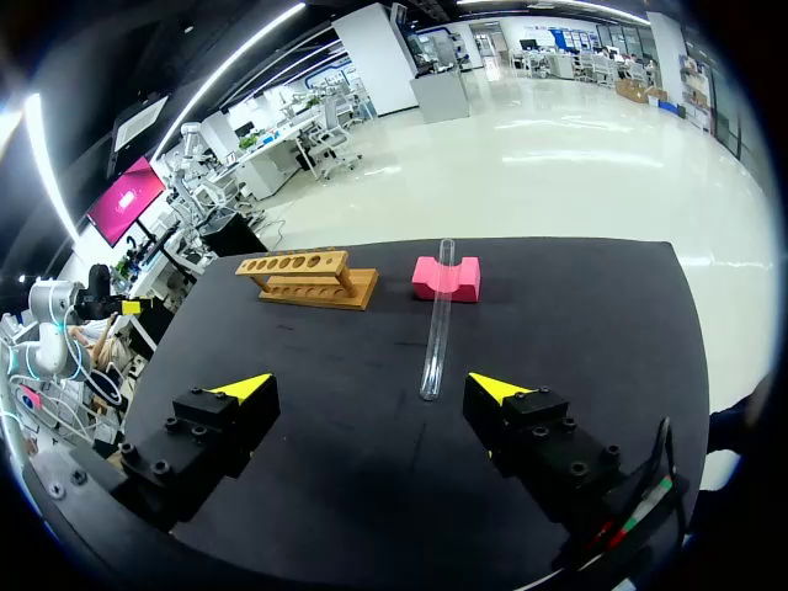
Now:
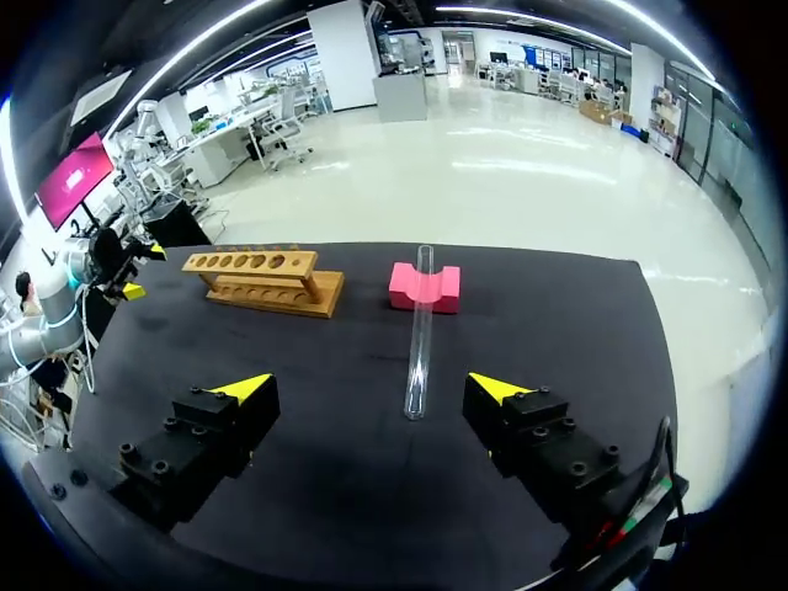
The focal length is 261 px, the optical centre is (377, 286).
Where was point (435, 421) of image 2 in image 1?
[447, 404]
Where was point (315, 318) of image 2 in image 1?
[351, 310]
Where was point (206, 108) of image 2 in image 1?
[251, 124]
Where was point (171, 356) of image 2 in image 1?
[226, 349]
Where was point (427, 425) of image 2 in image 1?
[440, 408]
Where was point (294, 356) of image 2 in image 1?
[331, 344]
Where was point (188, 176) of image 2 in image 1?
[242, 190]
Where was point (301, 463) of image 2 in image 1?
[327, 437]
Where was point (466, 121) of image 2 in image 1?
[508, 114]
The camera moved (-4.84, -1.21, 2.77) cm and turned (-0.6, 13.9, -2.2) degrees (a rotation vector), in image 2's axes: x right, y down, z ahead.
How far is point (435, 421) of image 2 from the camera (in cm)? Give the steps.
Match in image 1: (447, 404)
Lens distortion: too large to triangulate
Estimated depth: about 22.6 cm
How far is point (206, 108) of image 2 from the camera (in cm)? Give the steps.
Match in image 1: (251, 124)
Lens distortion: too large to triangulate
Estimated depth: about 410.5 cm
